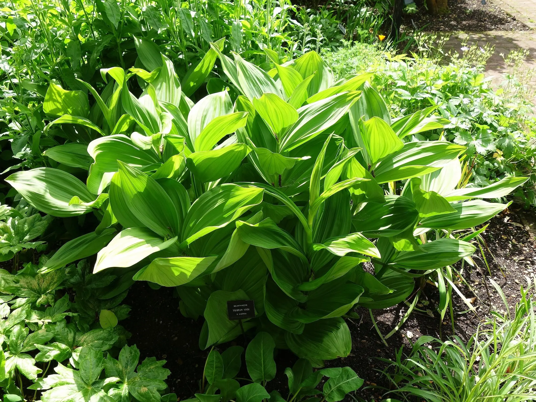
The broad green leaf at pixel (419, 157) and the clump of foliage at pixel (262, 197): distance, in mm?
476 millimetres
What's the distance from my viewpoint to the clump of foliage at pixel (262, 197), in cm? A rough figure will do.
148 centimetres
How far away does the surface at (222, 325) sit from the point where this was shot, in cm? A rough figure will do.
154 centimetres
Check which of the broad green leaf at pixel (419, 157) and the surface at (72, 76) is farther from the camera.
the surface at (72, 76)
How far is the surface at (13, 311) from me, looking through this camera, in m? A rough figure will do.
1.53 metres
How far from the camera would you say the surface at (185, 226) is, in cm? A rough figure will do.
141 centimetres
